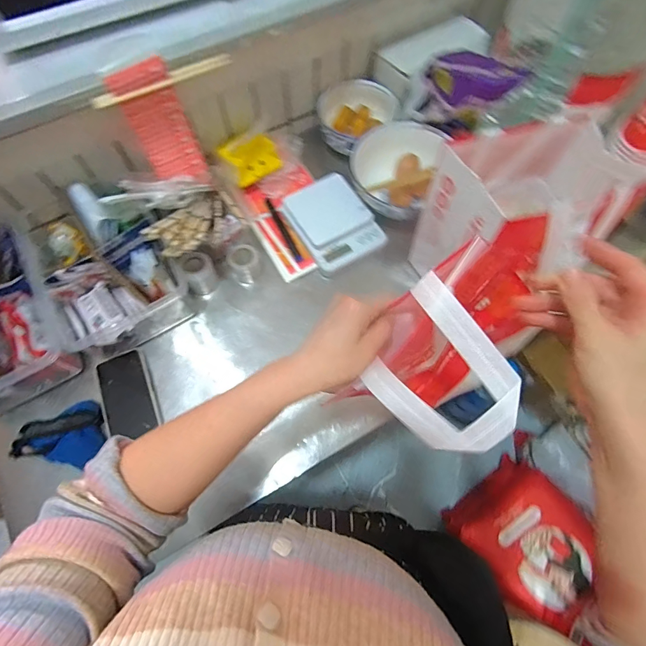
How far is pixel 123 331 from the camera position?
60.1 cm

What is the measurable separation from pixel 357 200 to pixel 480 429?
516 millimetres

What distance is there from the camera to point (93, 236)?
0.625 meters

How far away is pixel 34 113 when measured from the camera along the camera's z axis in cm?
51.4

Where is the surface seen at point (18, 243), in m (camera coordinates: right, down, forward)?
(-0.497, -0.130, 0.632)

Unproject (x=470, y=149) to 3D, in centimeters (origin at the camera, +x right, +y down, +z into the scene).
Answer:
(18.6, -21.9, 49.5)

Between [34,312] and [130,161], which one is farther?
[130,161]

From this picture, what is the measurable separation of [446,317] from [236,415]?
0.185m

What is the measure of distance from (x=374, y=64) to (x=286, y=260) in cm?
45.0

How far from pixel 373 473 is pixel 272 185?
3.113 feet

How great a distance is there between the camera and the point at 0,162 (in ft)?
1.906

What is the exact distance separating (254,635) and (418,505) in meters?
1.121

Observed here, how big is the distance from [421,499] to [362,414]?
789 mm

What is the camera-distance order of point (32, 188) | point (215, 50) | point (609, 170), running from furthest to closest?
point (32, 188), point (215, 50), point (609, 170)

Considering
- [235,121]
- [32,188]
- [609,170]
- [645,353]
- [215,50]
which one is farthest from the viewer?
[235,121]

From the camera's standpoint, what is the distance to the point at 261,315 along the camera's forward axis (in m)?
0.695

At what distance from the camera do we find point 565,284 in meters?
0.270

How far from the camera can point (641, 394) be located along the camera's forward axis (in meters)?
0.245

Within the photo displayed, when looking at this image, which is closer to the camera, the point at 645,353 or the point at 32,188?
the point at 645,353

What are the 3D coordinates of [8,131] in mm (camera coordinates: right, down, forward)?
(-420, -256, 521)

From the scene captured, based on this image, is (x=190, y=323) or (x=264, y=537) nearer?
(x=264, y=537)

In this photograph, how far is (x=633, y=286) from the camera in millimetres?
256

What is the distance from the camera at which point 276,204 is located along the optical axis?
0.742 meters
